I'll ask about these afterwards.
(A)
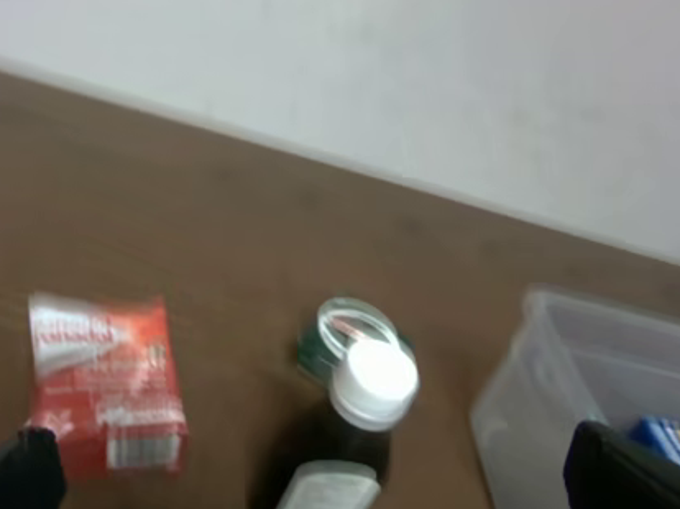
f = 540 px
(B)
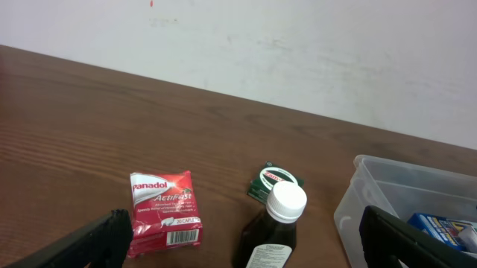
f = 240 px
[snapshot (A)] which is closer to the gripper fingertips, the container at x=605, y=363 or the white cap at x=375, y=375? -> The white cap
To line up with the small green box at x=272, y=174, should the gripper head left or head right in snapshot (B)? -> Right
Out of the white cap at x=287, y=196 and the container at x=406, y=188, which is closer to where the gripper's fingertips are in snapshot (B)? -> The white cap
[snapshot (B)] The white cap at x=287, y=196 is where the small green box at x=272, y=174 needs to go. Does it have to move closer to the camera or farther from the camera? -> Closer
